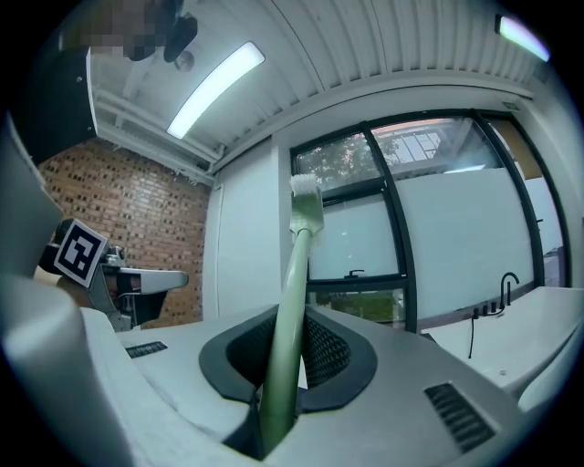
In camera coordinates, point <253, 183> has a depth of 337 centimetres.
In camera coordinates, point <362, 252> has a depth of 228 centimetres.
In camera coordinates, point <341, 254> has a depth of 245 centimetres.
In camera coordinates, point <196, 189> has a depth of 441 centimetres.
In camera coordinates, point <278, 146> has a depth of 310 centimetres.
In camera coordinates, point <203, 273> has a depth of 414 centimetres.
distance from point <341, 254> to point <196, 189> is roughly 526 centimetres
The camera is separated from point <322, 263> by 258 centimetres.
